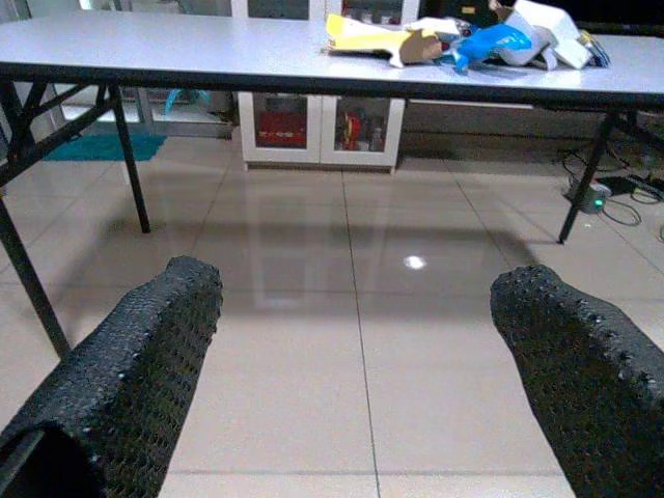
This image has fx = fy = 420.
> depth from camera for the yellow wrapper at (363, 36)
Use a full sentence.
The z-distance from the camera to the yellow wrapper at (363, 36) is 72.1 cm.
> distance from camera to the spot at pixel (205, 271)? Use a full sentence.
Along the camera's viewing axis, the spot at pixel (205, 271) is 9.4 cm out.
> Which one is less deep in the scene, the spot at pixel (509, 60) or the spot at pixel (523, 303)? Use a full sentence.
Between the spot at pixel (509, 60) and the spot at pixel (523, 303), the lens is nearest to the spot at pixel (523, 303).
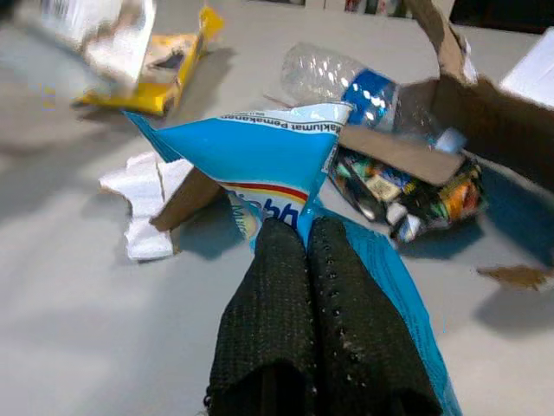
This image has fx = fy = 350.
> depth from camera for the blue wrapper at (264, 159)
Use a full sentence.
The z-distance from the camera to the blue wrapper at (264, 159) is 10.1 cm.
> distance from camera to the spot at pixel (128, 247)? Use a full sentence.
Along the camera's viewing axis, the spot at pixel (128, 247) is 19.3 cm out.
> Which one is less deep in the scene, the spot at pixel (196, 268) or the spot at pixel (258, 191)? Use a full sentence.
Between the spot at pixel (196, 268) and the spot at pixel (258, 191), the lens is nearest to the spot at pixel (258, 191).
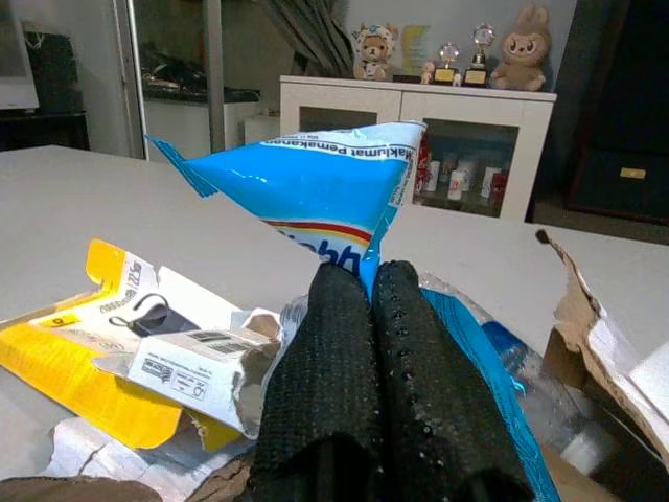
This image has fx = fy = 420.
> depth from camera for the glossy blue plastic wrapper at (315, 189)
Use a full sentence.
The z-distance from the camera to the glossy blue plastic wrapper at (315, 189) is 10.0 cm.
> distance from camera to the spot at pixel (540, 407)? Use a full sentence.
Along the camera's viewing axis, the spot at pixel (540, 407) is 20.8 cm out.
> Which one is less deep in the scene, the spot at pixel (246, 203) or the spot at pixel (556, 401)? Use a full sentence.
Between the spot at pixel (246, 203) and the spot at pixel (556, 401), the lens is nearest to the spot at pixel (246, 203).
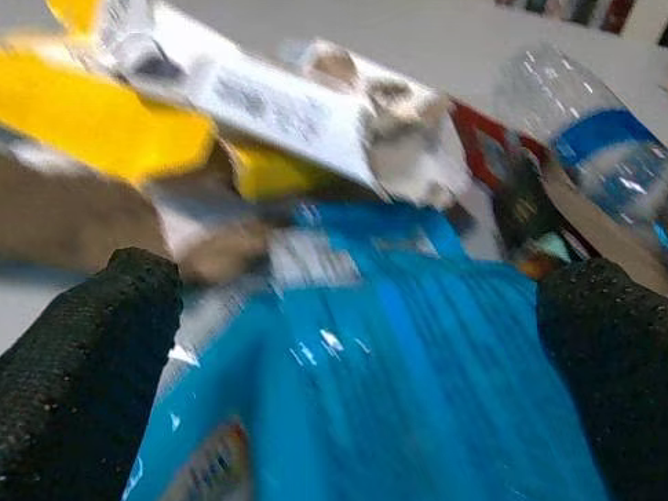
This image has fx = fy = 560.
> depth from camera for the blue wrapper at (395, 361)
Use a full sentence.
The z-distance from the camera to the blue wrapper at (395, 361) is 11.0 cm.
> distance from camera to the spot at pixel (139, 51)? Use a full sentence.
Along the camera's viewing axis, the spot at pixel (139, 51) is 28.7 cm out.
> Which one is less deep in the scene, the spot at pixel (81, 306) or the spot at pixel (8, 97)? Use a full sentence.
Between the spot at pixel (81, 306) and the spot at pixel (8, 97), the lens is nearest to the spot at pixel (81, 306).
